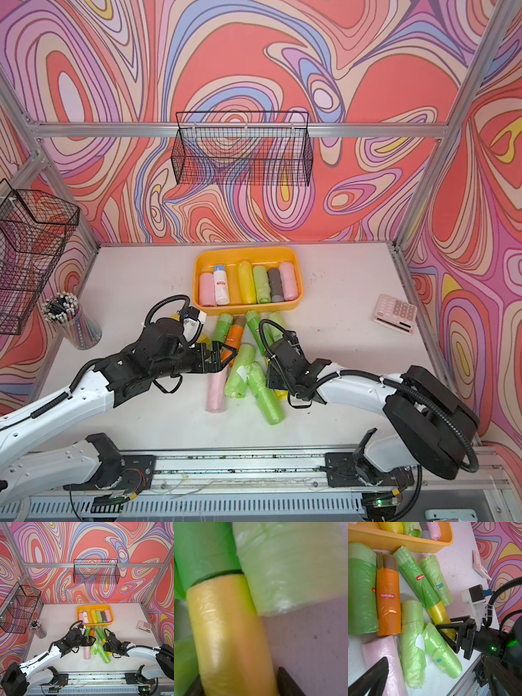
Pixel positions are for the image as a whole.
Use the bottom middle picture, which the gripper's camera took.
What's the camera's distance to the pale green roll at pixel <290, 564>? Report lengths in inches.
About 2.2 in.
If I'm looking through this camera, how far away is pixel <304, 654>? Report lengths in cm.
Depth: 10.1 cm.
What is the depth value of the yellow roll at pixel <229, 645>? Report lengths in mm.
71 mm, roughly.
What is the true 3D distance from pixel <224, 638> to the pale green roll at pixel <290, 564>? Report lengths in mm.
About 48 mm, straight-line.
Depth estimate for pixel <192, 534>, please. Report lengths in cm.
Somewhere near 7.1 cm.
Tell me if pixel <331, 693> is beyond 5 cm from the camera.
yes
